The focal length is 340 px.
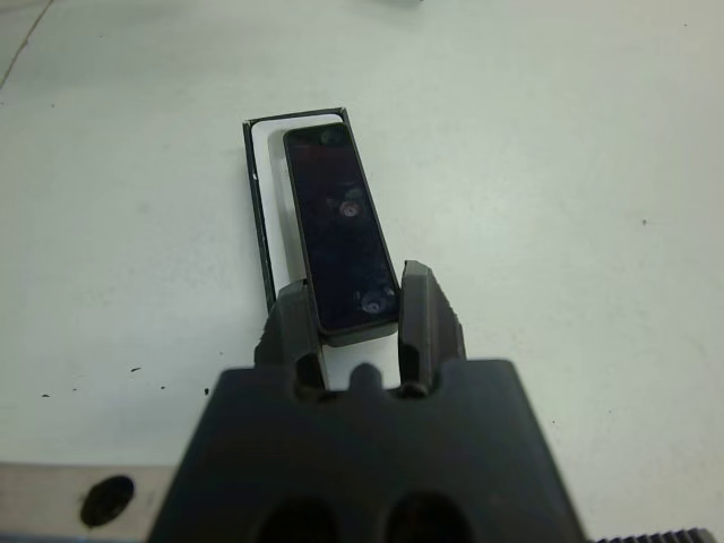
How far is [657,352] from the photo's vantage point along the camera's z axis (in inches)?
6.00

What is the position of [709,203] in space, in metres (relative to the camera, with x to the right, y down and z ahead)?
(0.187, -0.048, 0.181)

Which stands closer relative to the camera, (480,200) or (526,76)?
(480,200)

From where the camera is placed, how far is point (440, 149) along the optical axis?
0.185 metres

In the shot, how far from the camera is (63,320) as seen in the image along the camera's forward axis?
146mm

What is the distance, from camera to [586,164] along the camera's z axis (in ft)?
0.610

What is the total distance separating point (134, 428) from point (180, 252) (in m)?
0.077

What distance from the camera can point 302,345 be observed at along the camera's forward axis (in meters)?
0.084

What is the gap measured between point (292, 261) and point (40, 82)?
210mm

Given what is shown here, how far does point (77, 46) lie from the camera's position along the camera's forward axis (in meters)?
0.202

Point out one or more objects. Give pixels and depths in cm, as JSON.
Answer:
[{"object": "box", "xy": [261, 192], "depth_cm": 14.6}]

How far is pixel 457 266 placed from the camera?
16.3 centimetres

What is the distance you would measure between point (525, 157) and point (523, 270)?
69 mm

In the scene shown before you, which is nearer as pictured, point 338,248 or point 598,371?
point 338,248

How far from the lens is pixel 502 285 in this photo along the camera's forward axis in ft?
0.526

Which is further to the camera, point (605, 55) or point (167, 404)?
point (605, 55)

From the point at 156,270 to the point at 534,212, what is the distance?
0.616 ft

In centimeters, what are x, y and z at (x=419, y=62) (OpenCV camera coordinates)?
(2.8, -14.0, 20.7)
